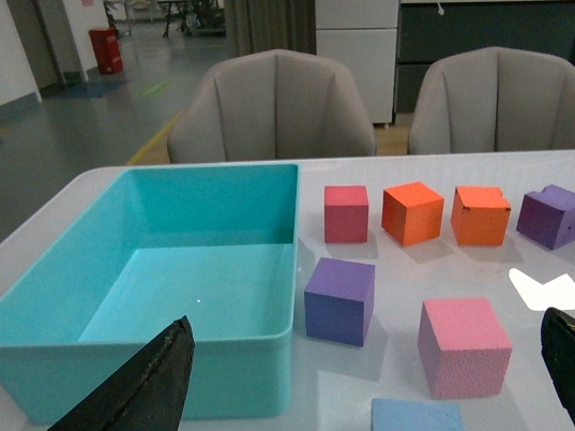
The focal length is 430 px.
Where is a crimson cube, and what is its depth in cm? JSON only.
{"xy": [346, 213], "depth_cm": 56.0}
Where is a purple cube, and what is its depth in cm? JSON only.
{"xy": [338, 300], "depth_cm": 39.6}
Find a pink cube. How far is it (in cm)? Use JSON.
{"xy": [464, 346], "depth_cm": 34.0}
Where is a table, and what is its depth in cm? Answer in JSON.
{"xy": [574, 254], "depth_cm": 55.0}
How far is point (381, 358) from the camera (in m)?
0.41
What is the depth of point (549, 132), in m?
1.00
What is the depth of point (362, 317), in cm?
40.0
